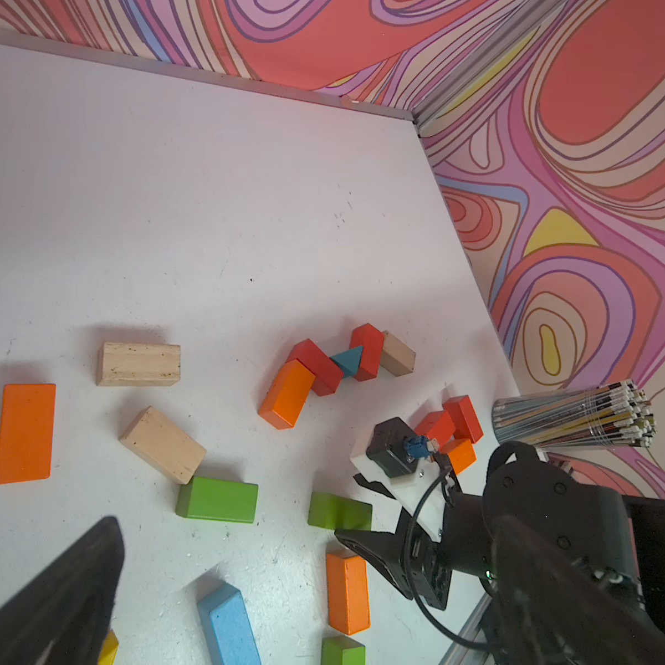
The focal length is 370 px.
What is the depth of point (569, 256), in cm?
65.2
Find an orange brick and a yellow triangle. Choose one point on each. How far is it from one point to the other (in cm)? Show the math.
Orange brick: pixel (284, 403), depth ≈ 36.4 cm
Yellow triangle: pixel (557, 229), depth ≈ 65.8 cm
Offset across the image ≈ 52.2 cm
Depth offset = 65.8 - 36.4 = 29.4 cm
Straight-line distance = √(offset across the image² + depth offset²) = √(52.2² + 29.4²) = 59.9 cm
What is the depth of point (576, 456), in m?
0.719
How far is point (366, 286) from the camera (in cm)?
52.4
